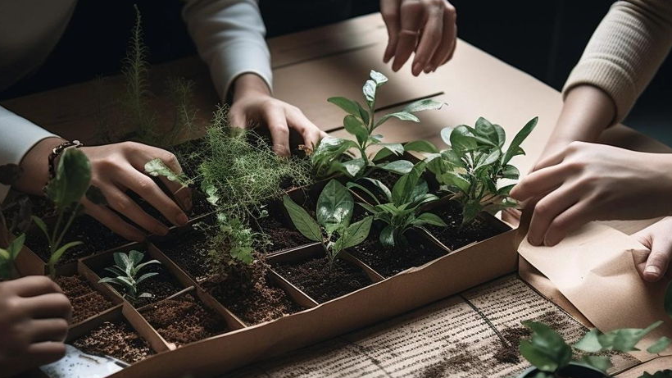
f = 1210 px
- From this vantage point, how far off is the small plant in tray at pixel (330, 220)? Roughly is fine. Say it as you would aloud.
- one hundred twenty-seven centimetres
- Determine whether the surface at (656, 33) or the surface at (633, 192) is closer to the camera.
- the surface at (633, 192)
- From where the camera is, is the surface at (115, 340) the more distant one compared to the leafy green plant at pixel (367, 136)? Reply YES or NO.
- NO
- How far is it from the leafy green plant at pixel (367, 136) over to the small plant in tray at pixel (330, 220)? Roughly is fine. Say it as you would aloud.
- thirteen centimetres
- Looking at this photo, what's the depth of the surface at (215, 307)? Roughly is fine. Say it as you would aloud.
- one hundred eighteen centimetres
- The surface at (656, 33) from the surface at (115, 340), distance? Roughly is fine. Say it as you would aloud.
- seventy-eight centimetres
